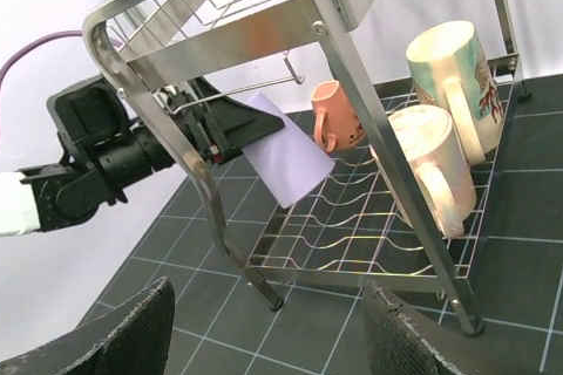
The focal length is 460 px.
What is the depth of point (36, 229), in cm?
45.9
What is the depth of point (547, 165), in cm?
55.6
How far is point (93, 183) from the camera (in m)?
0.475
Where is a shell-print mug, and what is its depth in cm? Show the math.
Pixel: (449, 67)
Opposite edges: (433, 27), (483, 161)
Span in the image = √((483 − 433)² + (161 − 27)²) = 143 px
Physical span ≈ 16.1 cm
Depth = focal length × physical span / span in the image = 460 × 16.1 / 143 = 51.8 cm
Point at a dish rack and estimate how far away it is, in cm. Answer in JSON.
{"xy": [347, 244], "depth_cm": 63.5}
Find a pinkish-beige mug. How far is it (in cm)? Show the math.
Pixel: (339, 131)
Opposite edges: (315, 88), (346, 149)
Span in the image = √((346 − 315)² + (149 − 88)²) = 68 px
Physical span ≈ 10.0 cm
Depth = focal length × physical span / span in the image = 460 × 10.0 / 68 = 67.6 cm
